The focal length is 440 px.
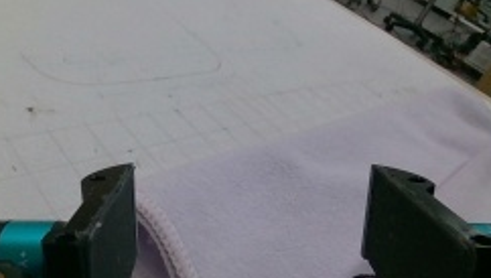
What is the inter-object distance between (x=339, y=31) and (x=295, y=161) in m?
0.322

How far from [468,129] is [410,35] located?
353.1cm

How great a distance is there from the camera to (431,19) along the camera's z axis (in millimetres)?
3912

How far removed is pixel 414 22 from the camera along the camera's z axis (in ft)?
12.137

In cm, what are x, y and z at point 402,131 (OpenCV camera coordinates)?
(12.2, -0.6, 35.6)

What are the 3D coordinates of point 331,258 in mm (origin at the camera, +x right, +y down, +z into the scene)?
(39, 54, 199)

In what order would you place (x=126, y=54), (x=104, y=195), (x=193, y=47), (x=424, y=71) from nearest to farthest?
1. (x=104, y=195)
2. (x=126, y=54)
3. (x=193, y=47)
4. (x=424, y=71)

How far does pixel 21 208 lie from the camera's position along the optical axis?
0.159 meters

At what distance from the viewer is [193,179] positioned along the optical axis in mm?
202

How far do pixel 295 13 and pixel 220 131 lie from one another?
12.10 inches

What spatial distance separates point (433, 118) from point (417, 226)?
34.6 centimetres

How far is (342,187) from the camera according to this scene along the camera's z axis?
251 mm

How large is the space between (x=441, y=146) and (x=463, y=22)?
3.961 m

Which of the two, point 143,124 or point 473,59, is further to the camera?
point 473,59

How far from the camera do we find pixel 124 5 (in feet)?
1.159

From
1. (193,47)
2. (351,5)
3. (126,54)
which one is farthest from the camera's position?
(351,5)

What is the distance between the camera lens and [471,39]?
3.575m

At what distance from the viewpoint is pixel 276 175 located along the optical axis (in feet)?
0.767

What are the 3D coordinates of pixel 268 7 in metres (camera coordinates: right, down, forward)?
(0.024, -0.145, 0.502)

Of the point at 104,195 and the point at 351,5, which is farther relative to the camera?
the point at 351,5

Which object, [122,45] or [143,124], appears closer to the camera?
[143,124]

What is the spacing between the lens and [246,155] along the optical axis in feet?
0.776
